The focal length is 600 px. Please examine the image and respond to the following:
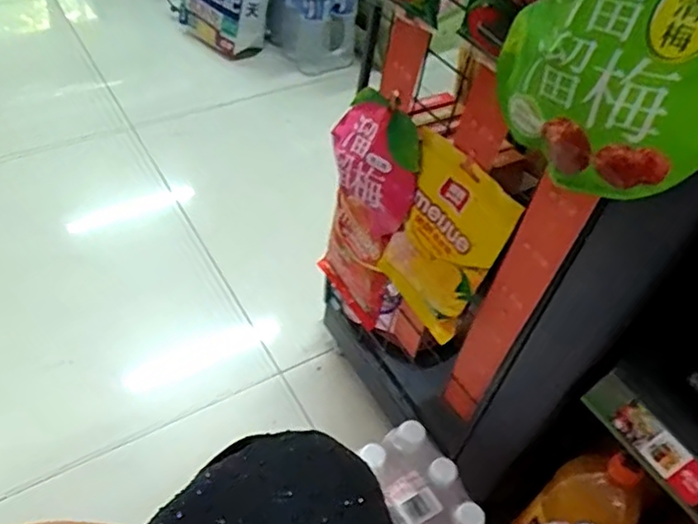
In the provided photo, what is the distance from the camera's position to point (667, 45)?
1.180 feet

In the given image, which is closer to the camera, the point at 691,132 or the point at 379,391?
the point at 691,132

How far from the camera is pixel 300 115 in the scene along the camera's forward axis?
168.7 centimetres

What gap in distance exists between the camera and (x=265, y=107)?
5.385 feet

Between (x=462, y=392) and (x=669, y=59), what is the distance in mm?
485

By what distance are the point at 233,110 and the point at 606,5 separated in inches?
52.08

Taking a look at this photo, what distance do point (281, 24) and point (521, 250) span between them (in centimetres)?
144.2

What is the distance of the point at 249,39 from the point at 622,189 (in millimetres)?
1549

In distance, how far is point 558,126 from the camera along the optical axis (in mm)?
423

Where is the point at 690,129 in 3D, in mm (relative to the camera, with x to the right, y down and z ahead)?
(202, -78, 366)

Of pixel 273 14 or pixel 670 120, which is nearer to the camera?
pixel 670 120

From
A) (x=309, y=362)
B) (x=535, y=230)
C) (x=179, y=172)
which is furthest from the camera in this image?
(x=179, y=172)

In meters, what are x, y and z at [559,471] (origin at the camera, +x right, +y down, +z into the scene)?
(0.231, 0.231, 0.675)

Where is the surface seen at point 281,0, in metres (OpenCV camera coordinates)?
(-0.194, -0.745, 1.714)

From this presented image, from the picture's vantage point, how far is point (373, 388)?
3.617 ft

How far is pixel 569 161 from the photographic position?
1.423 feet

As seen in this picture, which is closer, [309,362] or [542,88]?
[542,88]

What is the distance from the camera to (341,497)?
0.379 metres

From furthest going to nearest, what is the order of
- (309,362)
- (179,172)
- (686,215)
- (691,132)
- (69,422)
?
(69,422)
(179,172)
(309,362)
(686,215)
(691,132)

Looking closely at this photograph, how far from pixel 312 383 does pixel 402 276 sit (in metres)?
0.441

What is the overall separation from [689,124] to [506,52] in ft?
0.464

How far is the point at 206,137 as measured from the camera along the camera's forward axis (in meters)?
1.598

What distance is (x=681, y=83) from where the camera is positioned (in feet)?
1.198
